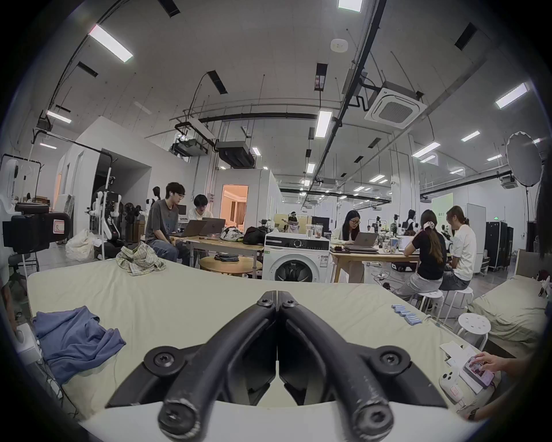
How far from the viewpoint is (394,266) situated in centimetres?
330.0

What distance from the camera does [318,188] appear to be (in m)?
8.157

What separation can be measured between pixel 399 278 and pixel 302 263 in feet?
9.008

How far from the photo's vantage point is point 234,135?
663.6 cm

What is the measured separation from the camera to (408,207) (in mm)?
4872

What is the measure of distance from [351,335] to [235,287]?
2.175 ft

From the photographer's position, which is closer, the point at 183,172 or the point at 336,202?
the point at 183,172

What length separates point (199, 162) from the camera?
231.21 inches

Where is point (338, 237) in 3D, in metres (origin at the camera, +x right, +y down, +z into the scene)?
(0.836, 0.219, 2.092)

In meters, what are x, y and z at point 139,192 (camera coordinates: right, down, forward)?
(-4.263, -0.880, 3.872)

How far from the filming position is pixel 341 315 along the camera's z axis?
61.2cm

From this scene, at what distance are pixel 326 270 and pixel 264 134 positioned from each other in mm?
7217

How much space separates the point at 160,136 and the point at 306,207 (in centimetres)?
770.4

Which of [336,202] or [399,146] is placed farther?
[336,202]

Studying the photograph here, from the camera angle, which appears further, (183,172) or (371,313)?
(183,172)

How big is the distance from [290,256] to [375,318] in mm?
914

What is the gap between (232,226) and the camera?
1671 millimetres

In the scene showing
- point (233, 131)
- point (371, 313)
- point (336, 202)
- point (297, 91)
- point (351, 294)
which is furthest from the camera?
point (336, 202)

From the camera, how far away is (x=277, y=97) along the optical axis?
4472 millimetres

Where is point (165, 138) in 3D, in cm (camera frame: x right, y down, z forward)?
(-471.6, -353.2, 537.4)

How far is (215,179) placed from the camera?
637.4cm

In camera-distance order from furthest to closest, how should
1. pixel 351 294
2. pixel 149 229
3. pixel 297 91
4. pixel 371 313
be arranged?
pixel 297 91
pixel 149 229
pixel 351 294
pixel 371 313

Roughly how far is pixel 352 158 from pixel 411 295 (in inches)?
316.71
